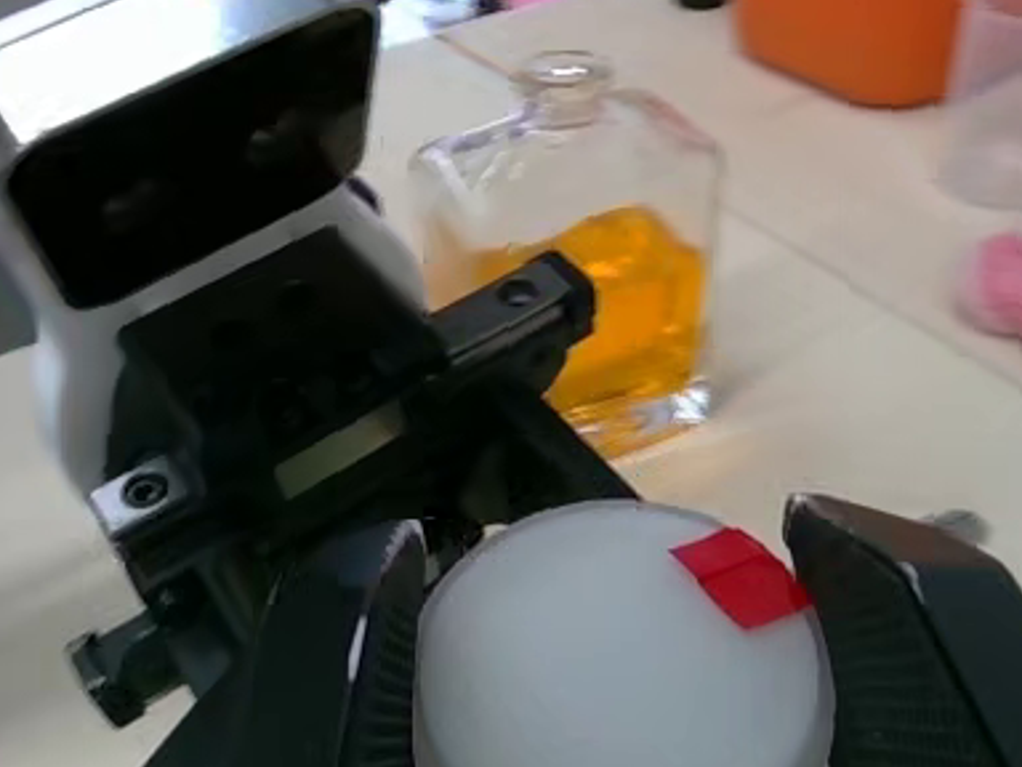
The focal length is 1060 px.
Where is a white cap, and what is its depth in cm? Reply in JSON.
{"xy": [624, 744], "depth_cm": 8.0}
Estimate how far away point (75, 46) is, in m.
0.094
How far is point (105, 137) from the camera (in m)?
0.097
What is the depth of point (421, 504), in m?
0.154
